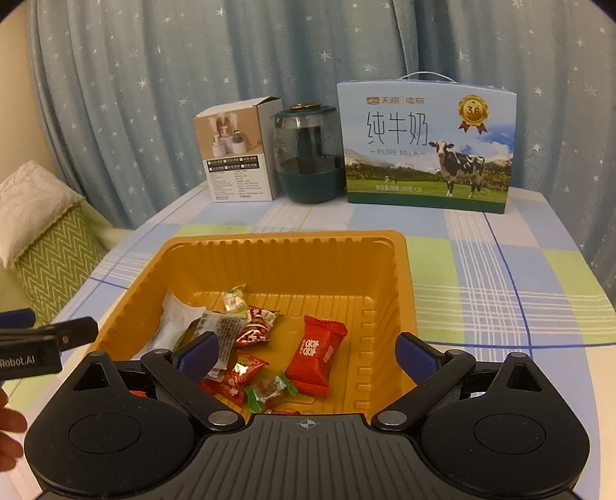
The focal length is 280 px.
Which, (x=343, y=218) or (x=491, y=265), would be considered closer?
(x=491, y=265)

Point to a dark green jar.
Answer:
(308, 154)

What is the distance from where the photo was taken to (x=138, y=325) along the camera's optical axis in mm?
252

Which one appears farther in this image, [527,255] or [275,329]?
[527,255]

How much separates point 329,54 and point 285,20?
0.134 meters

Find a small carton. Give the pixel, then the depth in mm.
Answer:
(239,150), 470 mm

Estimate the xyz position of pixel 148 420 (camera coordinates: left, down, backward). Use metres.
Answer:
(0.035, 0.034, -0.050)

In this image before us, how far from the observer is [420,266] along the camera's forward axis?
324 millimetres

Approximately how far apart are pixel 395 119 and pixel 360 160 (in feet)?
0.284

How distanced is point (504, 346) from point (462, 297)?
7.5 centimetres

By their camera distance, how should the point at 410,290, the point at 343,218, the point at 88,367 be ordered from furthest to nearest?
1. the point at 343,218
2. the point at 410,290
3. the point at 88,367

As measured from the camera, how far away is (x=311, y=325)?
0.804ft

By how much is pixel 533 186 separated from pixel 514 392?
65.5cm

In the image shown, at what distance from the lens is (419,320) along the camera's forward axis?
0.865 ft

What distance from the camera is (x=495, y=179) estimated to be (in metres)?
0.362

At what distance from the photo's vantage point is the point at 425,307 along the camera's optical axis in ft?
0.901

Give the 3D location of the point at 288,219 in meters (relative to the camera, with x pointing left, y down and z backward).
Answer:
(0.029, -0.074, -0.456)

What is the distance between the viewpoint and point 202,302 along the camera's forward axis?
1.056 ft

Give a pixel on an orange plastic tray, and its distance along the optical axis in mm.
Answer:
(285, 246), 285 mm

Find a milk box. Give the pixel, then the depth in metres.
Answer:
(426, 146), 0.375 metres

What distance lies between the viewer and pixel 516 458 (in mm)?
36

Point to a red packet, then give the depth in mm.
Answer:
(318, 355), 216 mm
